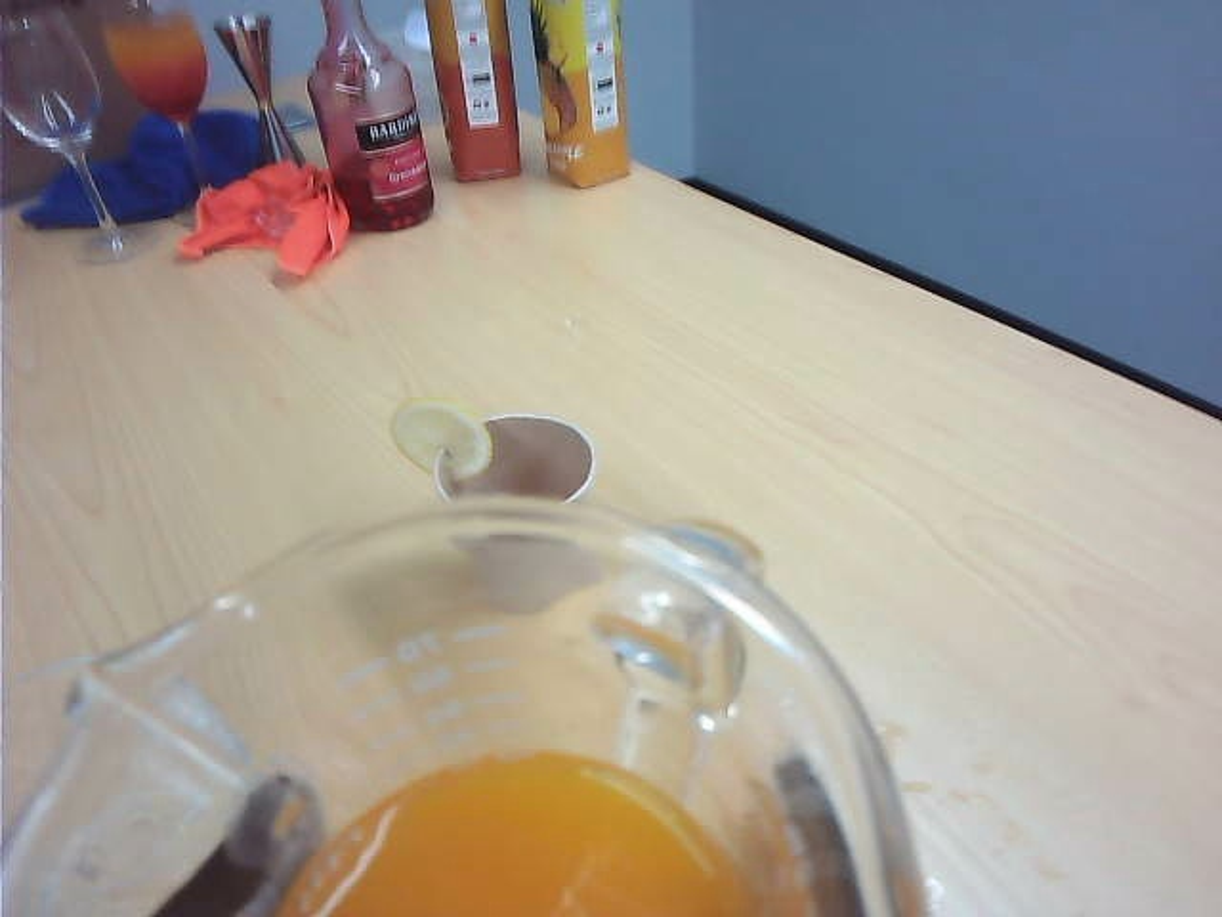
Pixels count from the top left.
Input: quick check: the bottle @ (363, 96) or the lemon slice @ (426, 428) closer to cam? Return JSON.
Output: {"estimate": "lemon slice"}
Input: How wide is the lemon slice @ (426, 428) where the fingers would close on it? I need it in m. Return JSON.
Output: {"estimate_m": 0.049}
